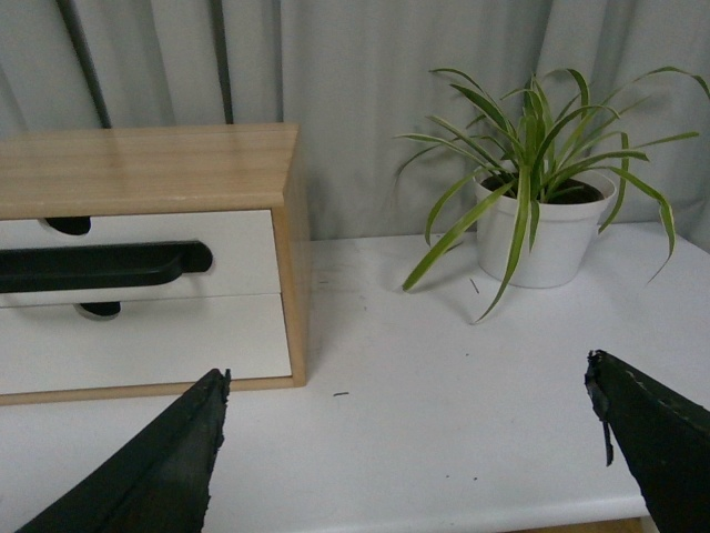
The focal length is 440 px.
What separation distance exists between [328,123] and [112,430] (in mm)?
437

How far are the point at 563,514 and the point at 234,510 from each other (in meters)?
0.255

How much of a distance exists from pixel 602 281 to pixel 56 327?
2.106 feet

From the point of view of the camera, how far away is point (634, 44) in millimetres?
559

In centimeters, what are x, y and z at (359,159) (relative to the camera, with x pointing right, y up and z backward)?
(0.7, 15.9, -62.7)

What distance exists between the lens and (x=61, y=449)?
0.394m

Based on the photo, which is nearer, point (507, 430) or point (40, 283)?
point (40, 283)

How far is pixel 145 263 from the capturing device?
345 millimetres

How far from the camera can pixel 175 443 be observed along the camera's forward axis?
7.6 cm

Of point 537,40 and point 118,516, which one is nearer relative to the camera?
point 118,516

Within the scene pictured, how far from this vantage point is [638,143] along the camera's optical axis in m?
0.631

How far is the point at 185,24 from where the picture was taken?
50.9cm

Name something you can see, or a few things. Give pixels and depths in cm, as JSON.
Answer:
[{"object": "drawer", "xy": [240, 233], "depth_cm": 35.7}]

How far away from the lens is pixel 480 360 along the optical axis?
480 mm

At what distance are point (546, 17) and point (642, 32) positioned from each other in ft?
0.399

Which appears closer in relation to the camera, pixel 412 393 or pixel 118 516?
pixel 118 516

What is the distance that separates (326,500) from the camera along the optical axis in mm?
351

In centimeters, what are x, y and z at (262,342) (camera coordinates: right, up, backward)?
(-8.8, -6.7, -42.0)
